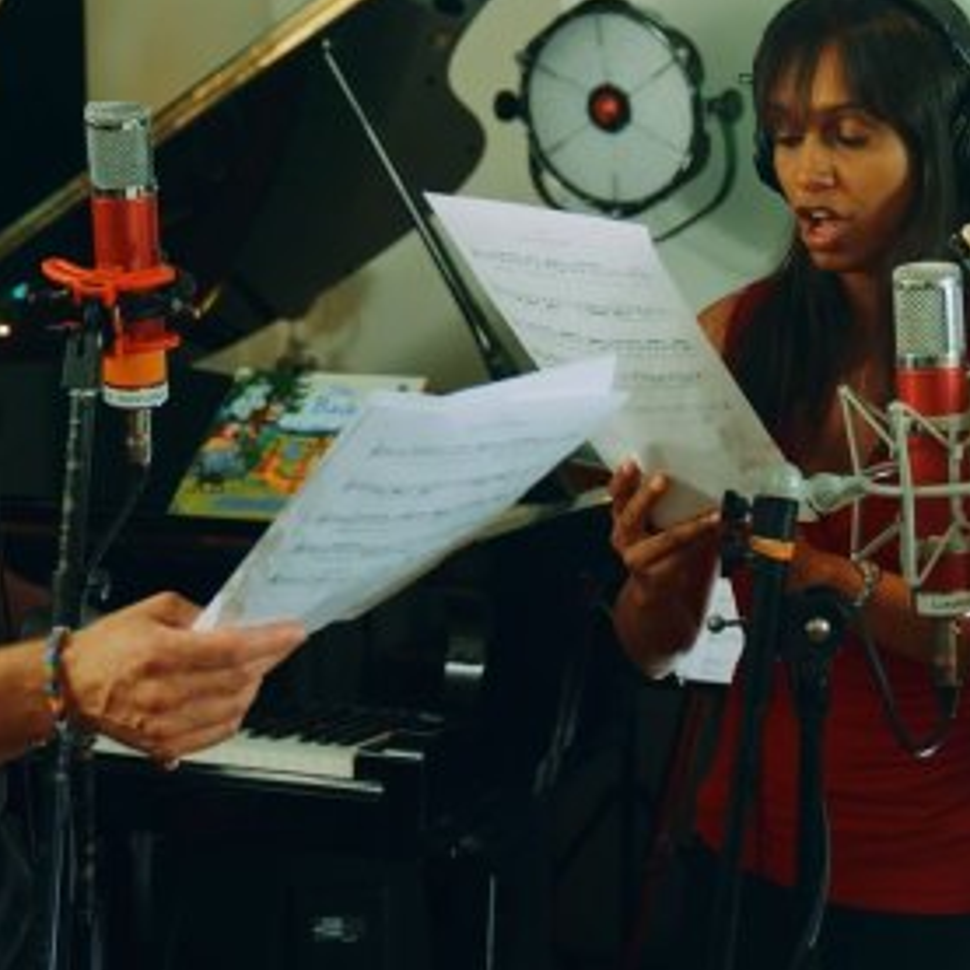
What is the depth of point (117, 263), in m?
1.38
